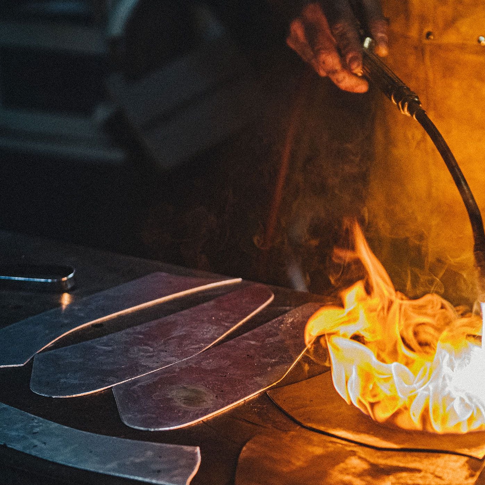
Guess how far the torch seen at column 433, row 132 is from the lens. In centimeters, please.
Its depth is about 107.2cm.
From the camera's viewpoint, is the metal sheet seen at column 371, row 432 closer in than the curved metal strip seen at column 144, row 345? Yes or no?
yes
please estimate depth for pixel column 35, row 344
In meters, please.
It's about 1.176m away.
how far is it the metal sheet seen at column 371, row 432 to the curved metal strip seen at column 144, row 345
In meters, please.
Just about 0.344m.
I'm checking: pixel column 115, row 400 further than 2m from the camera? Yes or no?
no
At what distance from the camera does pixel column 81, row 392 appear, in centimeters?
106.3cm, roughly.
